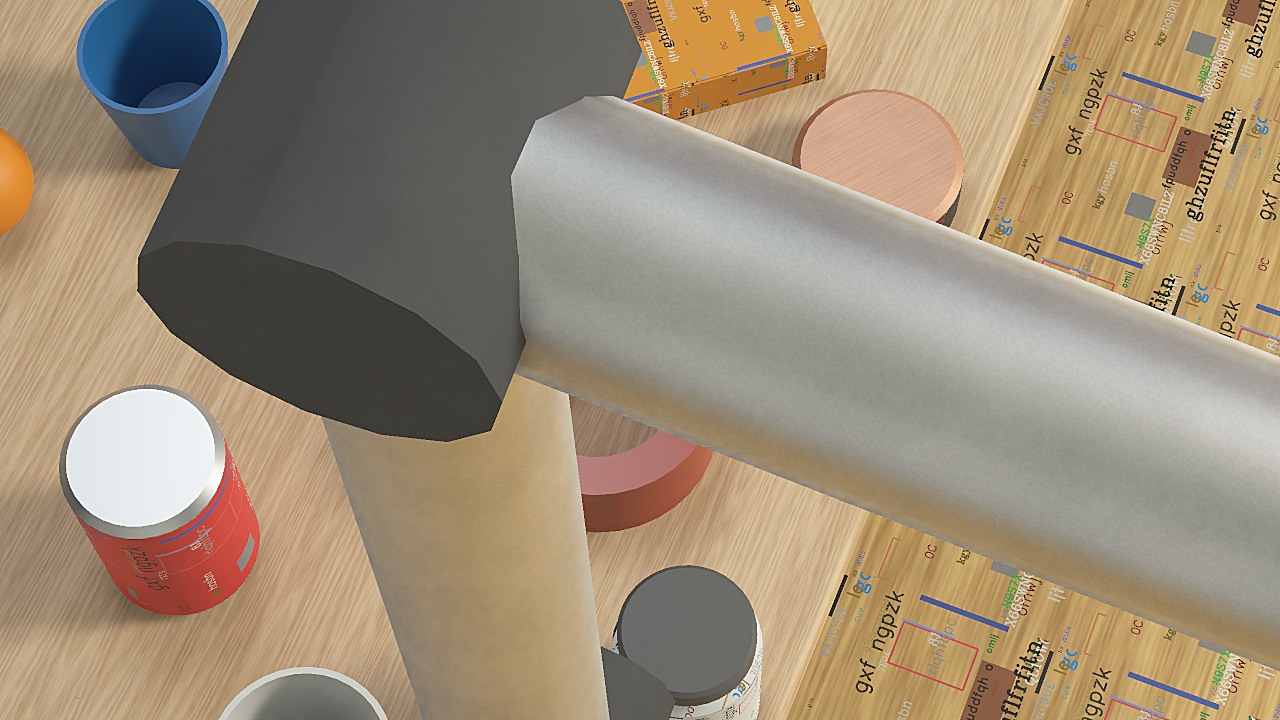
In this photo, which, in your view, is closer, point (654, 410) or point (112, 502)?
point (654, 410)

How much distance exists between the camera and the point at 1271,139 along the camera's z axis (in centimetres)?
236.0

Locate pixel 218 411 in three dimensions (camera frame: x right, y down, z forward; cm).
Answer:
(-20.6, 2.5, 132.5)

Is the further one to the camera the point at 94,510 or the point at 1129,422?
the point at 94,510

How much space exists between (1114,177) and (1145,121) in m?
0.064

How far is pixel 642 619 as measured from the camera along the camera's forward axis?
3.828ft

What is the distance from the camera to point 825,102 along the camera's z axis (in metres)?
1.390

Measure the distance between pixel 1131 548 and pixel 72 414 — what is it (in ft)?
2.719

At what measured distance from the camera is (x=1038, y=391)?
586mm

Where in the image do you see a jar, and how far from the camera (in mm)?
(695, 642), 1162 mm

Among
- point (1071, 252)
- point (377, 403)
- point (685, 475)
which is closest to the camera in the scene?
point (377, 403)

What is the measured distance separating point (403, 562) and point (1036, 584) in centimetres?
148.5

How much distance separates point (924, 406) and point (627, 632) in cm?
59.2

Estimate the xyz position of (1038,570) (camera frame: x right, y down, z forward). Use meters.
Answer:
(0.090, 0.048, 0.611)

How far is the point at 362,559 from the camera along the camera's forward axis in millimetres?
1291

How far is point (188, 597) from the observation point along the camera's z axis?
1.256 meters

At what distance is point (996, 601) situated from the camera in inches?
86.14

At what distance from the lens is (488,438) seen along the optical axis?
683 millimetres
